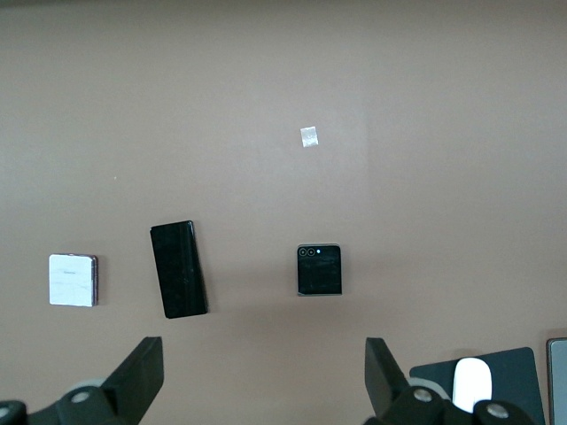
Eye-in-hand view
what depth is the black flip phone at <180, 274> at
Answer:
566 mm
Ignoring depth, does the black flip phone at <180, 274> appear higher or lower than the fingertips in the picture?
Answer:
higher
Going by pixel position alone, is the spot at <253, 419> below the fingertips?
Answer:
yes
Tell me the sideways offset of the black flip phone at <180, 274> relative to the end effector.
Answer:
left: 165 mm
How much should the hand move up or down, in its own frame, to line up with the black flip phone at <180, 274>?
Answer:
down: 68 mm
